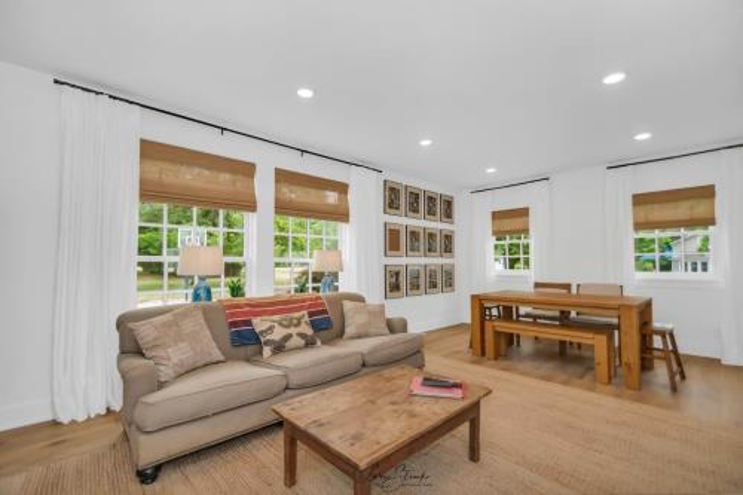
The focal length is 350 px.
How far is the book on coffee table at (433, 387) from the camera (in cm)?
211.7
